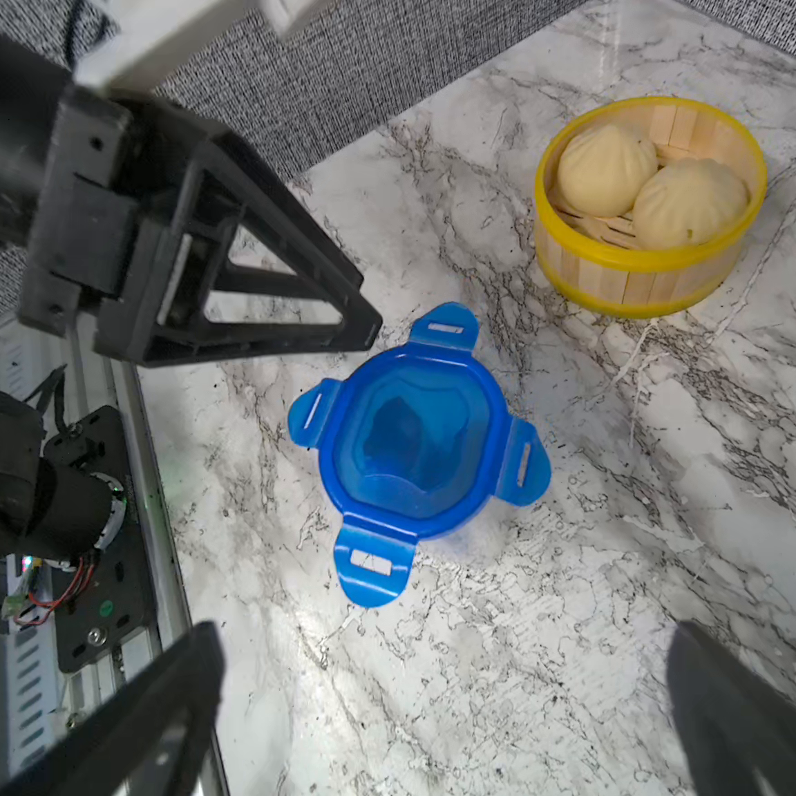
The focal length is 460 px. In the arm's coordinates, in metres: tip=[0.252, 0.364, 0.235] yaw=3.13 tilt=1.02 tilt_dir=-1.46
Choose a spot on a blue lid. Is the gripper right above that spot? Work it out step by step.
Blue lid: pixel (411, 446)
Where the gripper would land: (517, 676)
Gap right in the image: about -0.032 m
Gap up in the image: about 0.078 m
Image right, in the arm's axes = (cos(yaw), sin(yaw)) = (cos(3.13), sin(3.13)) = (-1.000, 0.012)
Image up, in the arm's axes = (-sin(yaw), cos(yaw)) = (-0.012, -1.000)
Move = gap right * image right + gap up * image up = -0.032 * (-1.000, 0.012) + 0.078 * (-0.012, -1.000) = (0.031, -0.078) m
Goal = tip + move = (0.252, 0.364) + (0.031, -0.078) = (0.283, 0.286) m
Length of the move = sqrt(0.031^2 + (-0.078)^2) = 0.084 m
Lined up (within 0.02 m)? 0.084 >= 0.02, so no
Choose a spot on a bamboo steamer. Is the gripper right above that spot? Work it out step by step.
Bamboo steamer: pixel (641, 284)
Where the gripper would land: (517, 676)
Gap right in the image: about 0.108 m
Gap up in the image: about 0.229 m
Image right, in the arm's axes = (cos(yaw), sin(yaw)) = (cos(3.13), sin(3.13)) = (-1.000, 0.012)
Image up, in the arm's axes = (-sin(yaw), cos(yaw)) = (-0.012, -1.000)
Move = gap right * image right + gap up * image up = 0.108 * (-1.000, 0.012) + 0.229 * (-0.012, -1.000) = (-0.111, -0.228) m
Goal = tip + move = (0.252, 0.364) + (-0.111, -0.228) = (0.141, 0.136) m
Length of the move = sqrt((-0.111)^2 + (-0.228)^2) = 0.254 m
Lined up (within 0.02 m)? 0.254 >= 0.02, so no
